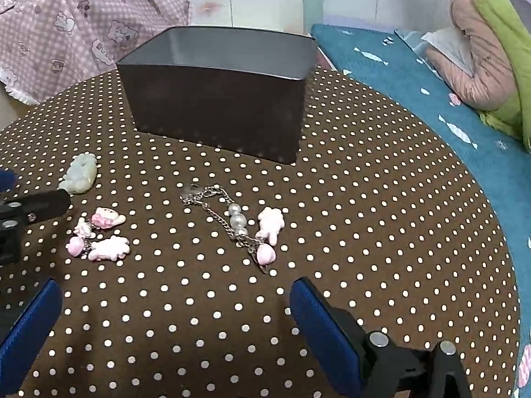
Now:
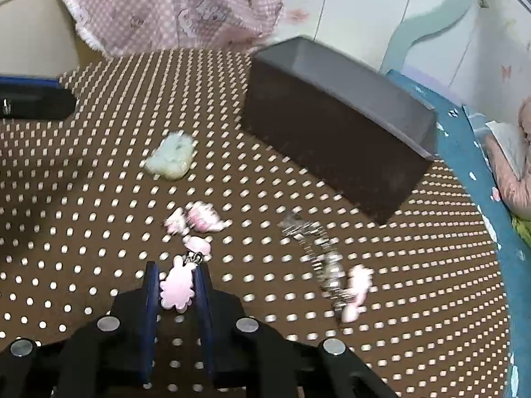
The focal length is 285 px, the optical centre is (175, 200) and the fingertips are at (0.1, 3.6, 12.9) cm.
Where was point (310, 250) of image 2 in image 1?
[212, 210]
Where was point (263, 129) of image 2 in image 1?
[155, 123]
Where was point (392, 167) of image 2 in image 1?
[278, 107]
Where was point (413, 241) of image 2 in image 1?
[332, 166]
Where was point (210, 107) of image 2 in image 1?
[111, 120]
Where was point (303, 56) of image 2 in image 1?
[177, 44]
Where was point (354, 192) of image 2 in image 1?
[253, 145]
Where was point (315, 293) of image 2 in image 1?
[227, 246]
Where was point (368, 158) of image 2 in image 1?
[248, 109]
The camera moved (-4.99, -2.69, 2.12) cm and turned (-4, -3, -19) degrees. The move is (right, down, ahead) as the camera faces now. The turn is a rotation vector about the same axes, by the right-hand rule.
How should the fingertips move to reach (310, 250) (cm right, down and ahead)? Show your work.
In image 1: (212, 210)
Lens distortion: too large to triangulate
Depth by eye: about 15.8 cm
Right of the camera: about 8.2 cm
Down from the camera: about 3.1 cm
Offset = (right, down, depth) - fingertips = (8.2, 3.1, 15.8) - (0.1, 3.6, 12.9) = (8.1, -0.5, 2.9) cm
Would the fingertips close on that exact spot? no
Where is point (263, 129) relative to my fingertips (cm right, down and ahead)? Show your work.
In image 1: (155, 123)
Lens distortion: too large to triangulate
Depth by eye: about 20.8 cm
Right of the camera: about 6.8 cm
Down from the camera: about -5.5 cm
Offset = (right, down, depth) - fingertips = (6.8, -5.5, 20.8) - (0.1, 3.6, 12.9) = (6.7, -9.1, 7.9) cm
Would the fingertips close on that exact spot? no
